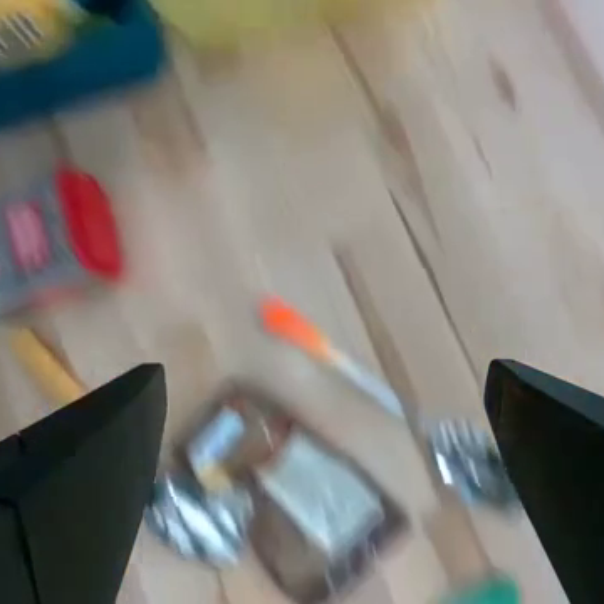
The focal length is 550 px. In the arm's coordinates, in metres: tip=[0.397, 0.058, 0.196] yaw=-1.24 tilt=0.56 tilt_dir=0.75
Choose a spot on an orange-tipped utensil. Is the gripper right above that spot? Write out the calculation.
Orange-tipped utensil: at (287, 326)
Going straight down, the gripper lands at: (397, 383)
Offset right in the picture ≈ -0.061 m
Offset up in the picture ≈ 0.032 m
Picture right, in the arm's axes = (cos(yaw), sin(yaw)) = (cos(-1.24), sin(-1.24)) = (0.325, -0.946)
Picture up, in the arm's axes = (-sin(yaw), cos(yaw)) = (0.946, 0.325)
Move = offset right · picture right + offset up · picture up = -0.061 · (0.325, -0.946) + 0.032 · (0.946, 0.325) = (0.010, 0.068) m
New position = tip + move = (0.397, 0.058) + (0.010, 0.068) = (0.407, 0.126) m
Distance to move = √(0.010² + 0.068²) = 0.069 m
Lined up (within 0.02 m)? 0.069 ≥ 0.02, so no
